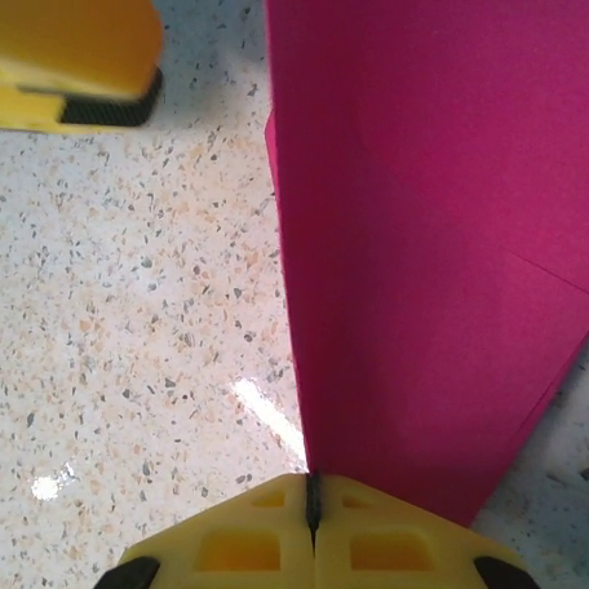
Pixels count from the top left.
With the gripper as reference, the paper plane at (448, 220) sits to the right.
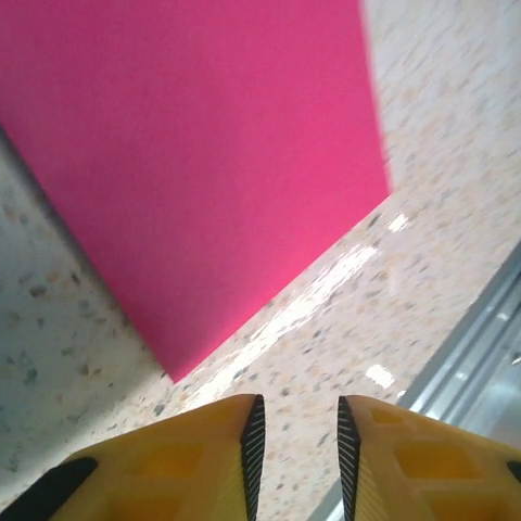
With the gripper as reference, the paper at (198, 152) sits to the left.
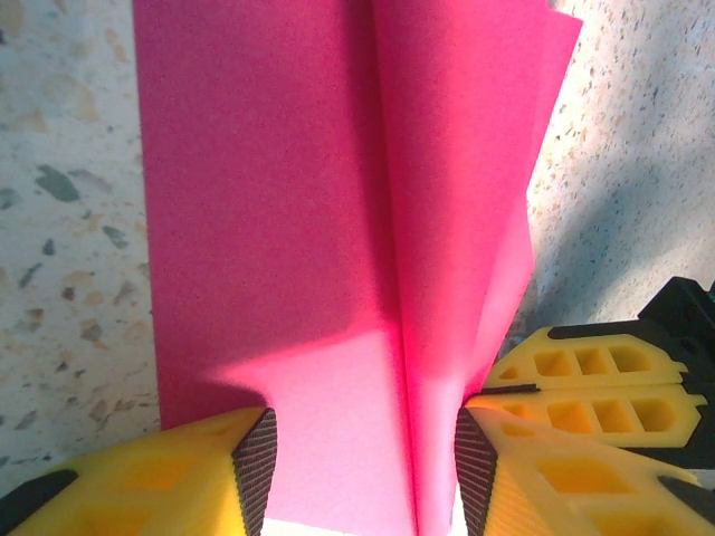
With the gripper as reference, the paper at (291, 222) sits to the left.
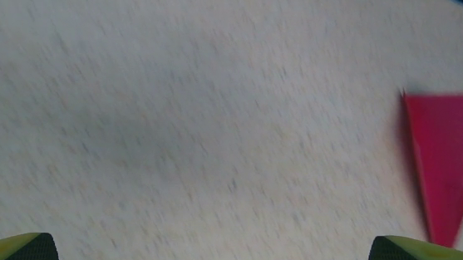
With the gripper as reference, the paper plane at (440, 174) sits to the right.
